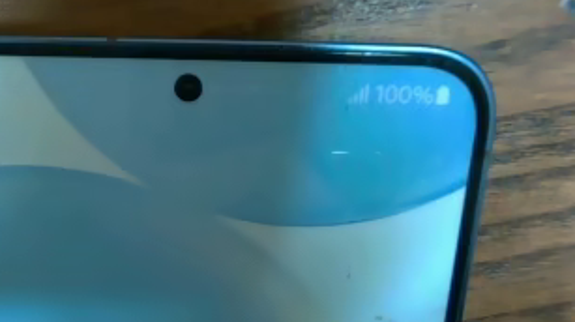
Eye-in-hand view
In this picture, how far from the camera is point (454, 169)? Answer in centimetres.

8.0 centimeters

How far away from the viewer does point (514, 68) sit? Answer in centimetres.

8.7 centimeters

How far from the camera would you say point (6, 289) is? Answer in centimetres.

7.8 centimeters

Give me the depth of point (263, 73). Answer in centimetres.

7.5 centimeters

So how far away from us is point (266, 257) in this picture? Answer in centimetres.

8.1 centimeters

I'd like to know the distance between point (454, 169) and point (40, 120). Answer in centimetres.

5.2 centimeters

